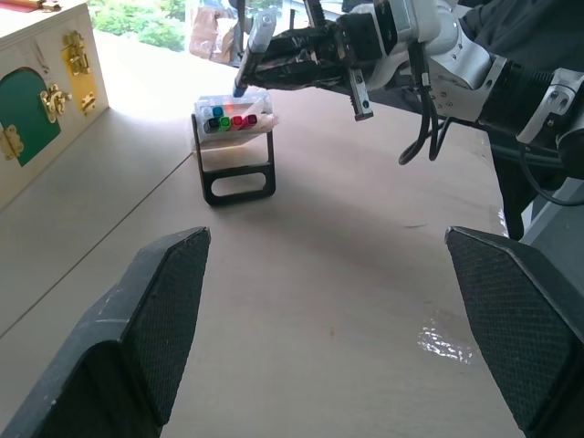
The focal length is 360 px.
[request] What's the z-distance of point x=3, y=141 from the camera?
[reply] About 30.1 centimeters from the camera.
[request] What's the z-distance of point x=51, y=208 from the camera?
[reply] About 32.6 centimeters from the camera.
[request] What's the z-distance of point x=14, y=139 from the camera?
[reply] About 31.3 centimeters from the camera.
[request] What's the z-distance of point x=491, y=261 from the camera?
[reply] About 8.0 centimeters from the camera.
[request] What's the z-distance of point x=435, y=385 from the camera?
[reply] About 25.4 centimeters from the camera.
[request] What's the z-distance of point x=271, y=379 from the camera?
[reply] About 23.9 centimeters from the camera.
